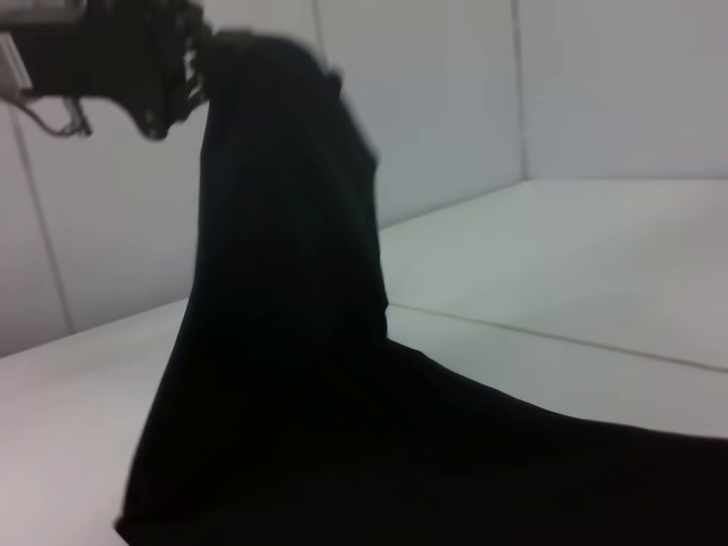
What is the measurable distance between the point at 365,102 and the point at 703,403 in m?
0.731

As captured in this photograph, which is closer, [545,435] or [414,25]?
[545,435]

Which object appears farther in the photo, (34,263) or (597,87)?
(597,87)

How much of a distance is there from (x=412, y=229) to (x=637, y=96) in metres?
0.407

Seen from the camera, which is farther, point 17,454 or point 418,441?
point 17,454

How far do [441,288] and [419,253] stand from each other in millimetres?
170

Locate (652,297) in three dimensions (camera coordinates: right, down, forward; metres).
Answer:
(0.241, 0.020, 0.594)

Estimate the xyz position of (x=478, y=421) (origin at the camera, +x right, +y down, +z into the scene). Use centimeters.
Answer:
(6.6, 9.0, 42.4)

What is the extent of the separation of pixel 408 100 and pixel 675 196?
41.2 centimetres

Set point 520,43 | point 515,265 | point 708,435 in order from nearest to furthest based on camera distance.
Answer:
1. point 708,435
2. point 515,265
3. point 520,43

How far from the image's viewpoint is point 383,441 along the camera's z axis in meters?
0.417

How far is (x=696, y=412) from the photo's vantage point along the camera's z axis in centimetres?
40.1

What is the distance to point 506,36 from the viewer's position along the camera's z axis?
1.176 metres

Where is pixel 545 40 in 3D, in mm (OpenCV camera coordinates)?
(289, -389, 1152)

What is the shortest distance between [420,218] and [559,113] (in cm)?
31.3

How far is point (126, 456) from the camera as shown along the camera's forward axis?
0.474 metres

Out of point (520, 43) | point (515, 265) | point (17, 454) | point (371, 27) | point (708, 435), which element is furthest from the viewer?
point (520, 43)

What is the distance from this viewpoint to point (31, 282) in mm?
797

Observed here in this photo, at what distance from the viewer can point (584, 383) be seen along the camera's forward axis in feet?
1.504

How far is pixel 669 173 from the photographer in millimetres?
1072

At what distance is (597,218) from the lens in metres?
0.907

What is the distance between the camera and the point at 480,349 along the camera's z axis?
0.544 m

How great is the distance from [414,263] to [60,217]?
0.417 meters
